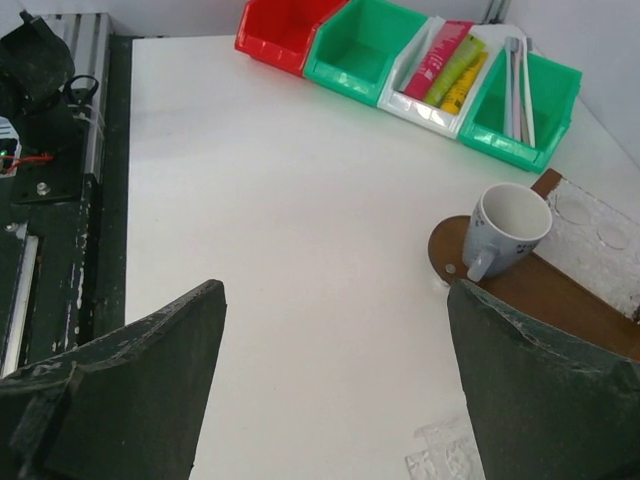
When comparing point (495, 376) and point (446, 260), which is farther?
point (446, 260)

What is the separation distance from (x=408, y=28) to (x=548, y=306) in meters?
0.481

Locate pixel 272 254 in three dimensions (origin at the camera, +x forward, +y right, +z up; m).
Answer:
(0.481, -0.052, -0.016)

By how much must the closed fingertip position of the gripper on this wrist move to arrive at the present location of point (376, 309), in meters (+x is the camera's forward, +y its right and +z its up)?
(0.301, 0.053, -0.056)

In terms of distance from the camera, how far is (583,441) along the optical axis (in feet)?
0.216

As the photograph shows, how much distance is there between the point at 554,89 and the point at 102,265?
0.650 metres

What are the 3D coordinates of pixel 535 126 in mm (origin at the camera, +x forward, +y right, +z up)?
(628, 323, 170)

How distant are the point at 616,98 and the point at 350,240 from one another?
485 millimetres

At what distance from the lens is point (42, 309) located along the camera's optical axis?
0.429 metres

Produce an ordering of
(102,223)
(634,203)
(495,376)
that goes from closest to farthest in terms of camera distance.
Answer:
(495,376)
(102,223)
(634,203)

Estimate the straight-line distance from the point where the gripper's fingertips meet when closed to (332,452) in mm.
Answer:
275

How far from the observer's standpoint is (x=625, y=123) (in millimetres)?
618

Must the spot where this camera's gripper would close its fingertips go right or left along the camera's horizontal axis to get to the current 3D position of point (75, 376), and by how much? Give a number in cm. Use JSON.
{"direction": "left", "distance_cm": 4.6}

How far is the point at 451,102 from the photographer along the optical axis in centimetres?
60.8

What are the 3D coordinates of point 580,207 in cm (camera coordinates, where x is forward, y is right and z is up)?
(46.4, 29.1, 3.6)

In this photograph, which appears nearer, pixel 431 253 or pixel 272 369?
pixel 272 369

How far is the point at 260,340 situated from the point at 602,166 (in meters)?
0.543

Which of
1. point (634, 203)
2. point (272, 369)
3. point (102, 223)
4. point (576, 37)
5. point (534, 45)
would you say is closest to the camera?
point (272, 369)

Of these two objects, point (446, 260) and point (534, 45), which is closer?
point (446, 260)

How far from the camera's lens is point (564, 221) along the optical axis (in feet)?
1.488

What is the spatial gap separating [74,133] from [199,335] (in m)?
0.521

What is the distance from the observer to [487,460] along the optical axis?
0.109 m

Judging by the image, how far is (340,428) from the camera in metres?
0.380

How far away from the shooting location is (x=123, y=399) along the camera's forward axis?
7.9 cm

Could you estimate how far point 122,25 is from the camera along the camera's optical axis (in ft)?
2.471

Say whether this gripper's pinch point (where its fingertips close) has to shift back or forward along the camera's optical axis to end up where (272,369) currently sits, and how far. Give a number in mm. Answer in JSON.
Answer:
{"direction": "forward", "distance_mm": 258}

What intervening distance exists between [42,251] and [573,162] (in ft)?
2.247
